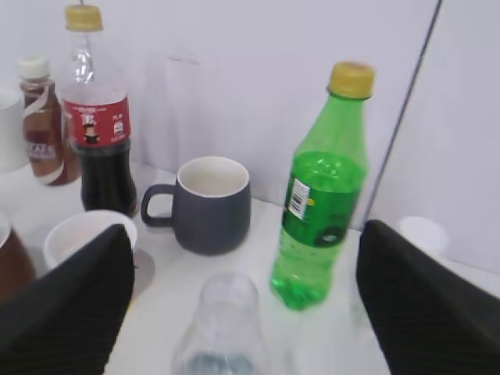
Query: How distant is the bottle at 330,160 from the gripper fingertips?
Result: ~17.9 centimetres
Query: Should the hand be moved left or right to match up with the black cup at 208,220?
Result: Left
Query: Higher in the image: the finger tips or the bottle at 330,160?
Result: The bottle at 330,160
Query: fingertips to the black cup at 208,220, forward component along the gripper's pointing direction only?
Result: ~23.5 centimetres
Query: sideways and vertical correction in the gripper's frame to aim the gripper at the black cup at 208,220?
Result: Left 3.6 centimetres / down 13.1 centimetres
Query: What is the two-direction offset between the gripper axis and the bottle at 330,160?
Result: Right 6.5 centimetres / down 3.6 centimetres
